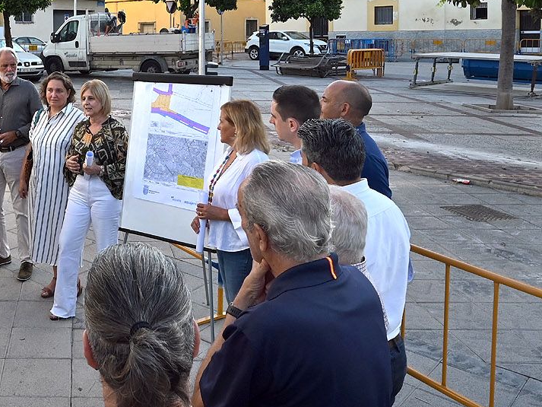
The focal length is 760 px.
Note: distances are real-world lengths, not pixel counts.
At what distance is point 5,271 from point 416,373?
339 centimetres

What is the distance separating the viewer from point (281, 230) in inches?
85.6

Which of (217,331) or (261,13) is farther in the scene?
(261,13)

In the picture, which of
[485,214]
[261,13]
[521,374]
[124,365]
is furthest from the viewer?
[261,13]

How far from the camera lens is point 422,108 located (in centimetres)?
1949

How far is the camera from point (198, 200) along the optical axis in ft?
15.7

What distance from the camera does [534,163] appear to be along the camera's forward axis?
11.9m

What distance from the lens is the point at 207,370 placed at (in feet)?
6.90

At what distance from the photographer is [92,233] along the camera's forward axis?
7159mm

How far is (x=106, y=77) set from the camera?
26.3 meters

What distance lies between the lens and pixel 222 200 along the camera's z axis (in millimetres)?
4063

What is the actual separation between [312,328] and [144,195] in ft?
10.1

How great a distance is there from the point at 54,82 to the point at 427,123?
40.3ft

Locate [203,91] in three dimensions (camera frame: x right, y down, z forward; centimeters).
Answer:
(-43, -70, 474)

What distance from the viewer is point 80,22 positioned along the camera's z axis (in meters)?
24.8

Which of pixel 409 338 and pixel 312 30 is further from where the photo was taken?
pixel 312 30

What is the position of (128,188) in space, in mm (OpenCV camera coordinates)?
(-944, -100, 4969)

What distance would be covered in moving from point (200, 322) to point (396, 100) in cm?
1681

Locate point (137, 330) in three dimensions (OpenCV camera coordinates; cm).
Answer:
(-27, 26, 157)

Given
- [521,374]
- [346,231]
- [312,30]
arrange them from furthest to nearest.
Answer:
[312,30]
[521,374]
[346,231]

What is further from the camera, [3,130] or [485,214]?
[485,214]

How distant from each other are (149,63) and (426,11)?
2204 cm

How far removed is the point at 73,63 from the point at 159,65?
3.14 metres
